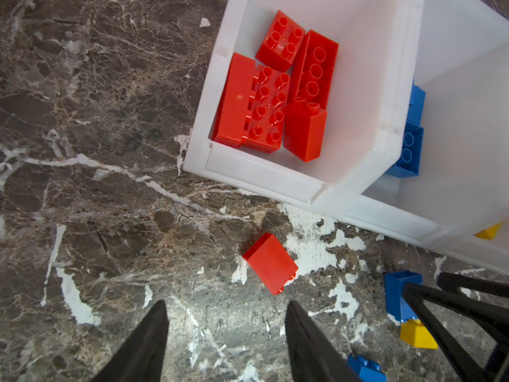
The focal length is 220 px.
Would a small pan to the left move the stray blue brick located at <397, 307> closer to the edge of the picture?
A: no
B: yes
B
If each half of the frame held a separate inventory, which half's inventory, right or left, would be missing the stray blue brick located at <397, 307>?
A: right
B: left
B
